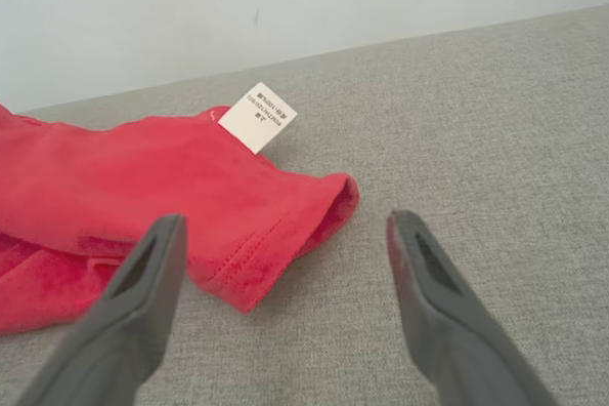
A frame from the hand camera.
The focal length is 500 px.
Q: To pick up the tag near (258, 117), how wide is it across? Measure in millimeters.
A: 30
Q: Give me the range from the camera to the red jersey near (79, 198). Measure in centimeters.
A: 21.5
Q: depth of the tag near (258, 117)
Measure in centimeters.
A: 24.7
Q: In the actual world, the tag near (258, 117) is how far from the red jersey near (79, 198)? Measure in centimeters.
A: 9.0
